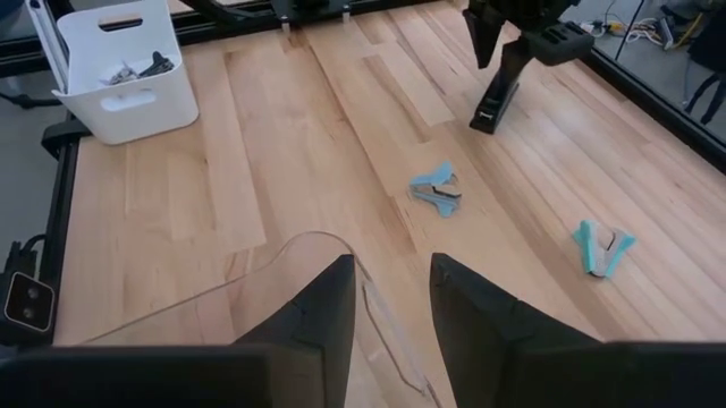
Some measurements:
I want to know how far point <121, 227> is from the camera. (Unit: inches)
15.3 in
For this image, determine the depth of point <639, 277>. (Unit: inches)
14.0 in
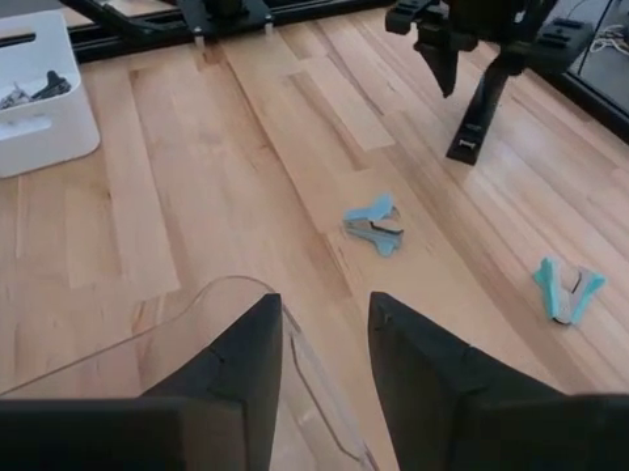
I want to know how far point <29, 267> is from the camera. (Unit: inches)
14.8 in
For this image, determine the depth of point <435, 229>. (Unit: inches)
16.7 in
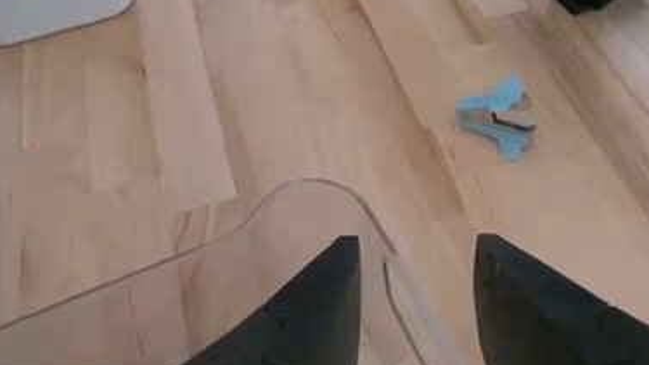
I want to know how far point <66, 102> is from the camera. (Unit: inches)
17.3 in
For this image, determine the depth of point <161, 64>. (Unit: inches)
17.9 in
